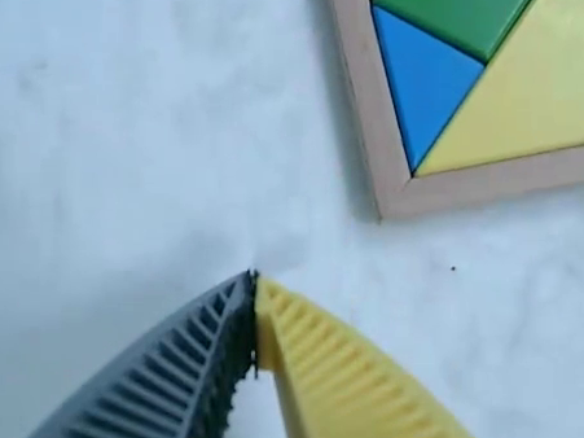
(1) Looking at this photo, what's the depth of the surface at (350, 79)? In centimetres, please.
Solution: 15.5 centimeters
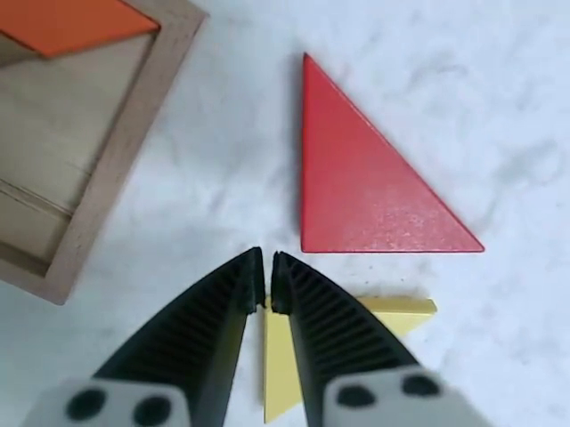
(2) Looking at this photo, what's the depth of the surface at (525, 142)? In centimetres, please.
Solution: 13.9 centimeters
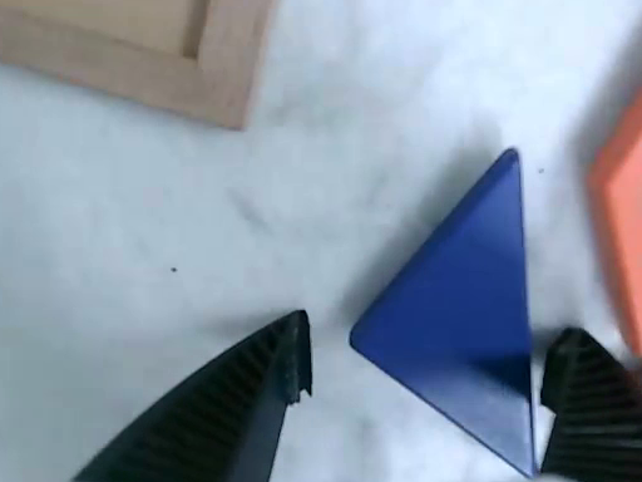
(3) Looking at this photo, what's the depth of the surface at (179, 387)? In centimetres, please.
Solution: 9.6 centimeters
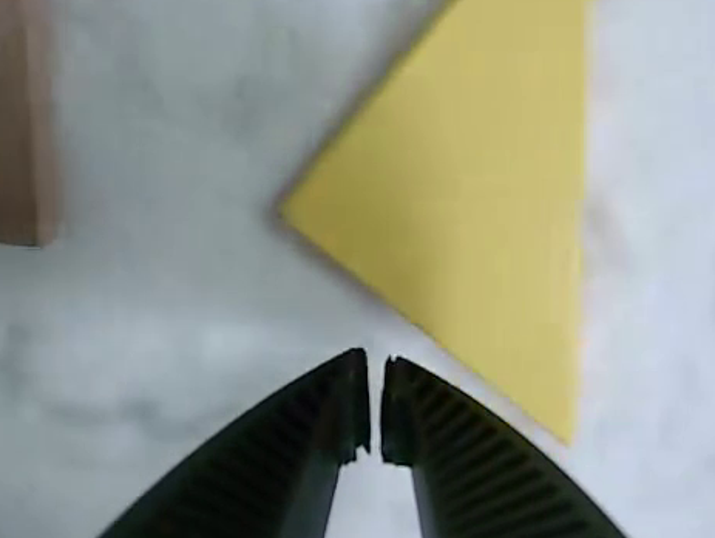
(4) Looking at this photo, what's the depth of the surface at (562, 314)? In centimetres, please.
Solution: 12.1 centimeters
